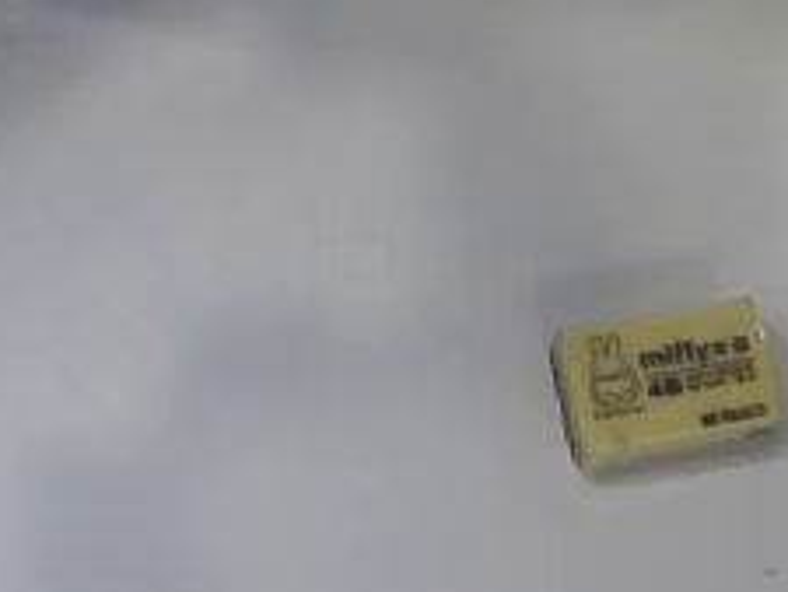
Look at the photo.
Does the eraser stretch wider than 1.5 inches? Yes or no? no
